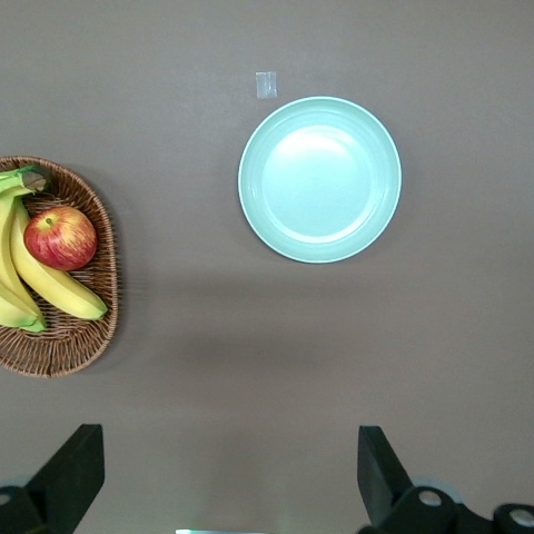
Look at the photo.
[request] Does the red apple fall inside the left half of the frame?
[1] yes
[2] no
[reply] 1
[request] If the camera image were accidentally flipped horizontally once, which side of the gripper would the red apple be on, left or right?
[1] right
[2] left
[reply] 1
